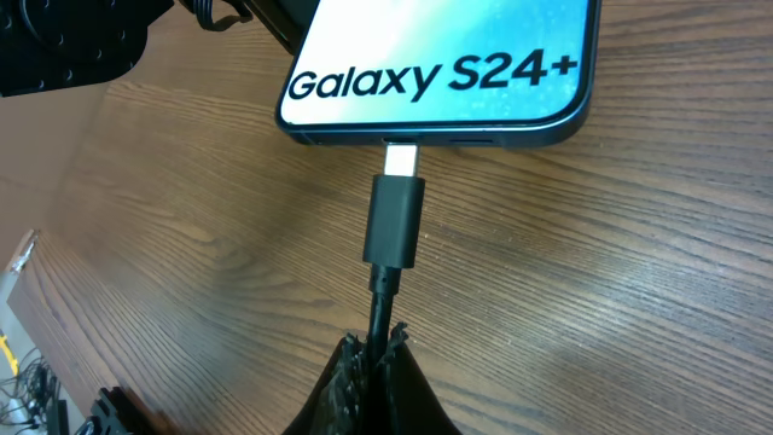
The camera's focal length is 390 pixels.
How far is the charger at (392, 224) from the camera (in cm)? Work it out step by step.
Physical span ≈ 4.9 cm
Opposite edges: (373, 364), (404, 145)
Apparent span = sqrt((404 - 373)^2 + (364 - 145)^2) = 221 px
Depth = focal length * physical span / apparent span = 390 * 4.9 / 221 = 8.6 cm
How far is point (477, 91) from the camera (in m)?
0.081
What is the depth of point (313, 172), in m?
0.392
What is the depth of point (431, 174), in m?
0.324
